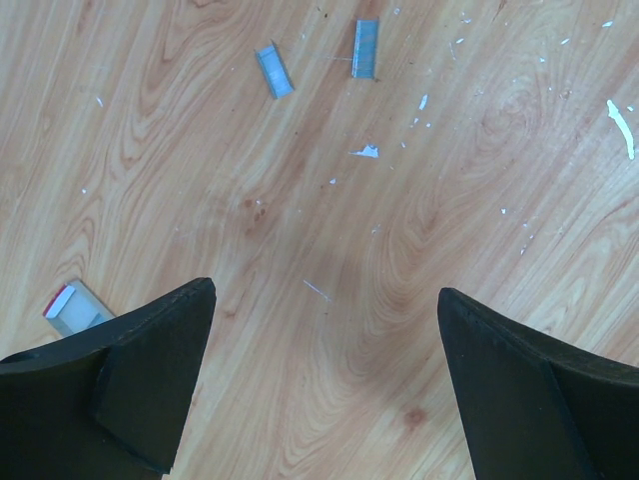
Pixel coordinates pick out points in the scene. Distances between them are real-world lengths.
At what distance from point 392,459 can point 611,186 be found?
0.704 feet

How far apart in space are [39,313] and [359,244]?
0.260 metres

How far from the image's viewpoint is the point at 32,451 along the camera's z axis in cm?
6.3

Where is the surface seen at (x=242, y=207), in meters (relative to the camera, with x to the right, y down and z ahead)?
(-0.055, -0.024, 0.259)

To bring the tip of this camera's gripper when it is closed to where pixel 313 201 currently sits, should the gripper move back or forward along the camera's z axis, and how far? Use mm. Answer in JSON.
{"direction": "forward", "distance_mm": 99}

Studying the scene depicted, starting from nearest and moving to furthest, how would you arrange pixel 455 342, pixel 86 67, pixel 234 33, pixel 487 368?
pixel 487 368
pixel 455 342
pixel 234 33
pixel 86 67

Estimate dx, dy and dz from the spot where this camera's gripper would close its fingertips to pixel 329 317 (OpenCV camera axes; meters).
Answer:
(0.004, 0.030, 0.107)

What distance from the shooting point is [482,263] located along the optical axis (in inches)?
9.15

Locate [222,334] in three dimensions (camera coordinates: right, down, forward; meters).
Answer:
(-0.073, 0.064, 0.274)

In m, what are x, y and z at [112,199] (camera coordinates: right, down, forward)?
(-0.153, -0.032, 0.278)

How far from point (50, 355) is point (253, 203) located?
189mm

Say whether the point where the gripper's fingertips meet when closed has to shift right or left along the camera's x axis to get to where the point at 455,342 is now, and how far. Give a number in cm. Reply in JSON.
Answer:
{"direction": "right", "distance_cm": 4.3}

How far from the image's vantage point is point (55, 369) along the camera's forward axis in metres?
0.065

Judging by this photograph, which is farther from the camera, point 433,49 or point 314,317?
point 314,317

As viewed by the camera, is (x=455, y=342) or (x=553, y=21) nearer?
(x=455, y=342)

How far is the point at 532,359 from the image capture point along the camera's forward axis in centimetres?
8.0

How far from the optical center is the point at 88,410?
0.240ft

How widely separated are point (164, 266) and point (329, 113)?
6.15 inches

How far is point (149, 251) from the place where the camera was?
0.277 m

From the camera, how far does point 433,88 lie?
22.5cm

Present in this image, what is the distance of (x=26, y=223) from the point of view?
0.296 metres

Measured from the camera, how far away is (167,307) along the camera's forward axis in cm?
11.1

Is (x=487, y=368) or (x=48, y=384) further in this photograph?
(x=487, y=368)

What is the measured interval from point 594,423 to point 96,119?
0.316 meters

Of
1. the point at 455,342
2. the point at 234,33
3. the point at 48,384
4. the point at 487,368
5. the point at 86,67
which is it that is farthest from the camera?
the point at 86,67

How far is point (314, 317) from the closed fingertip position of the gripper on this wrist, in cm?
11.4

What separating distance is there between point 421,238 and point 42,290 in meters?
0.289
